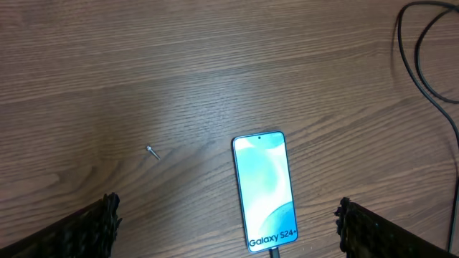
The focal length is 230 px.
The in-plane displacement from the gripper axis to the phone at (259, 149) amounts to 39 mm right and 91 mm down.
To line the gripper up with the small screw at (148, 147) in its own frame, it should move 101 mm left and 75 mm down.
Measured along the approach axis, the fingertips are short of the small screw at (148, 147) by 179 mm.
